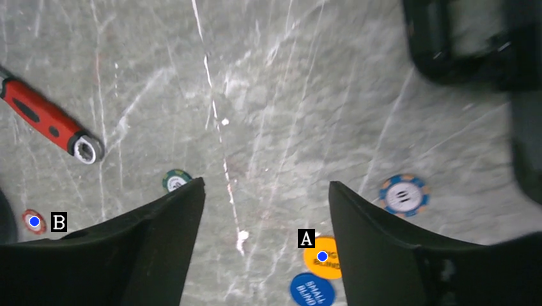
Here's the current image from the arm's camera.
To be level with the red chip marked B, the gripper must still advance 4 inches.
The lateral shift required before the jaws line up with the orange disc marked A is 2 inches to the right.
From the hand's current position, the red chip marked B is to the left.
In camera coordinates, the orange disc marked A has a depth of 11 inches.
